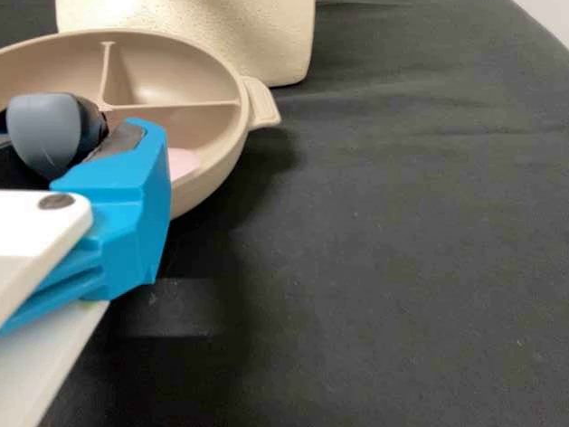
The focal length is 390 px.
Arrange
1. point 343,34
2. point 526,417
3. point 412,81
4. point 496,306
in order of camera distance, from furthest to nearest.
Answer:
point 343,34
point 412,81
point 496,306
point 526,417

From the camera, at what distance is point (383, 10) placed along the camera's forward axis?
0.443 m

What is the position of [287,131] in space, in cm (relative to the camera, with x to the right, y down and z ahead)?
(0.2, -6.2, 29.1)

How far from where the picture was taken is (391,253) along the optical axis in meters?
0.217

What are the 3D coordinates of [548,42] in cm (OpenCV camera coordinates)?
(26.8, -17.4, 39.2)

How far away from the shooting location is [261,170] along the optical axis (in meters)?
0.262

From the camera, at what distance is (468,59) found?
0.368 metres

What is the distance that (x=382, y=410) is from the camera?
0.538 ft

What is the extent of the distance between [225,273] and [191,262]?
0.067 ft

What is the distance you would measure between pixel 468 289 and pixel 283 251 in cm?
9.9

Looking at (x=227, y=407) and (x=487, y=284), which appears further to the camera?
(x=487, y=284)

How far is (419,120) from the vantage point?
0.302 metres

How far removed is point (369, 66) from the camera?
0.359 metres

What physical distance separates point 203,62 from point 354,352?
0.208 metres

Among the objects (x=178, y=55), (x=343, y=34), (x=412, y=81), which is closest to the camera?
(x=178, y=55)

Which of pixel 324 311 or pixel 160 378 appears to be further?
pixel 324 311

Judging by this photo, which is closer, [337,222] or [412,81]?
[337,222]

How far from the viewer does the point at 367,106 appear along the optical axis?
31.4 centimetres

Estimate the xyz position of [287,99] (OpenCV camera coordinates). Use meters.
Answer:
(0.002, -0.093, 0.315)

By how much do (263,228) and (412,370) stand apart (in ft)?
0.350

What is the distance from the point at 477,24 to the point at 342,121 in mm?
243

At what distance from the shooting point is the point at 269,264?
0.692ft

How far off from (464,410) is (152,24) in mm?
319
